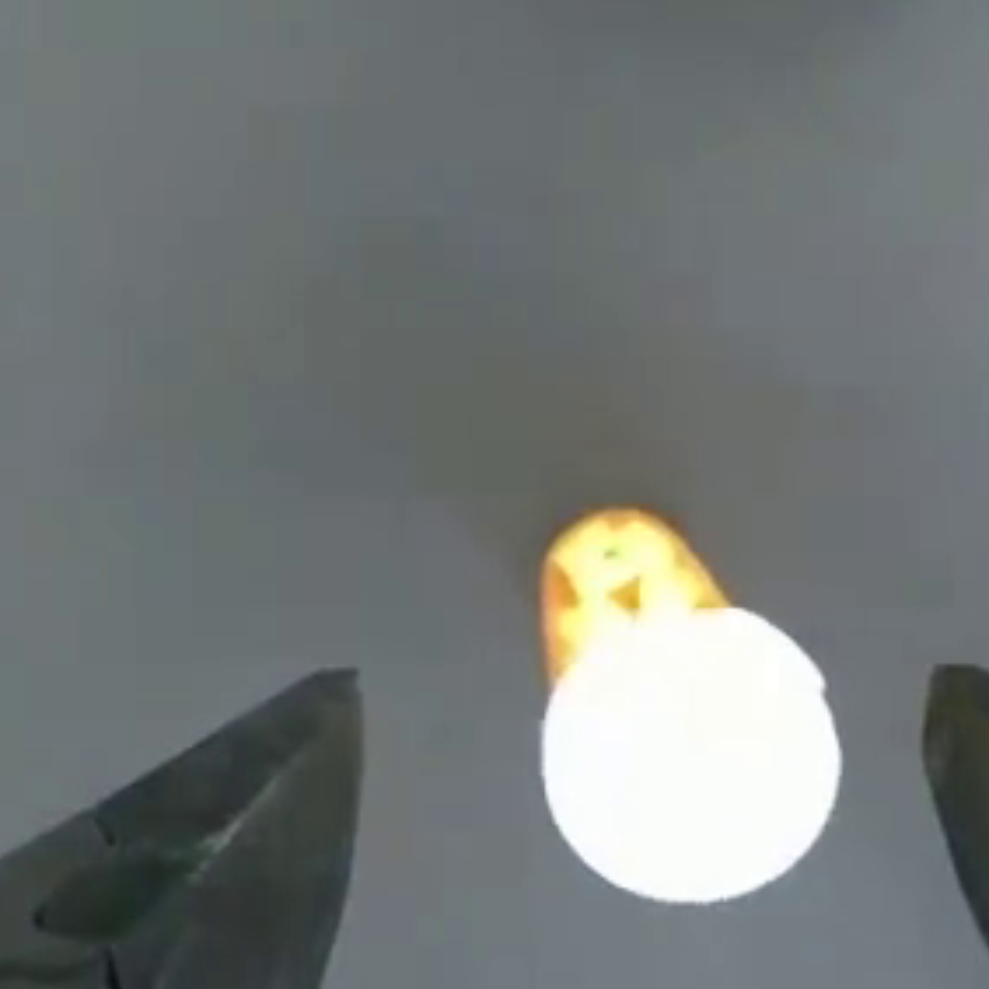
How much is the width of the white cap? 28 mm
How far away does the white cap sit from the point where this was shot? 104 mm
